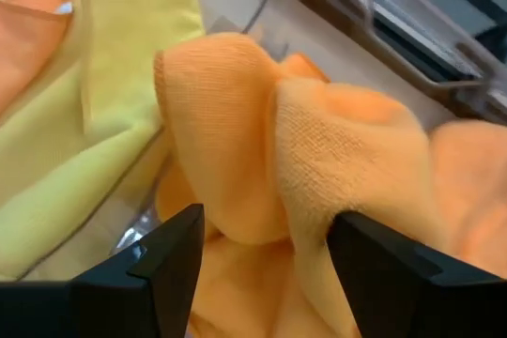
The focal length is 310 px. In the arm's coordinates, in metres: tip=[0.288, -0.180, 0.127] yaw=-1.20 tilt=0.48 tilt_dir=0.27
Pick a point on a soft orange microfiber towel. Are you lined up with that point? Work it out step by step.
Soft orange microfiber towel: pixel (299, 148)
Spot straight below the gripper: (258, 213)
Error right in the picture ≈ 0.010 m
Error up in the picture ≈ 0.025 m
Picture right, in the arm's axes = (cos(yaw), sin(yaw)) = (cos(-1.20), sin(-1.20)) = (0.362, -0.932)
Picture up, in the arm's axes = (-sin(yaw), cos(yaw)) = (0.932, 0.362)
Move = error right * picture right + error up * picture up = 0.010 * (0.362, -0.932) + 0.025 * (0.932, 0.362) = (0.027, 0.000) m
Target = tip + move = (0.288, -0.180) + (0.027, 0.000) = (0.315, -0.180) m
Distance to move = sqrt(0.027^2 + 0.000^2) = 0.027 m
Lined up (within 0.02 m)? 0.027 >= 0.02, so no
